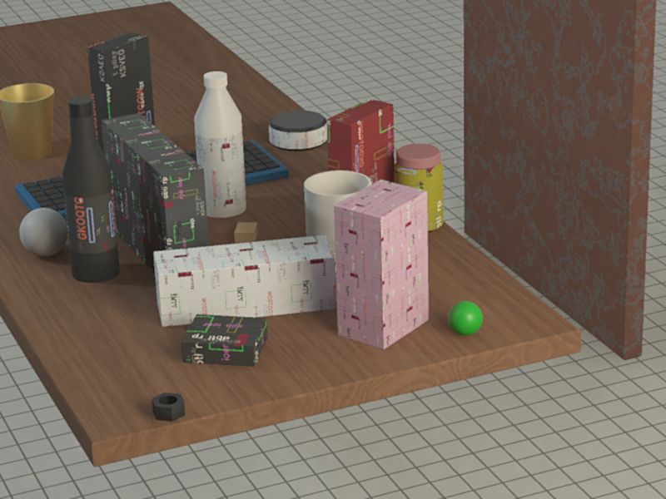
[INFO] real distance the nut located at (168, 407) to the cup located at (28, 120): 0.8 m
[INFO] the nut located at (168, 407) depth (from camera): 2.0 m
[INFO] depth of the spot at (497, 379): 3.8 m
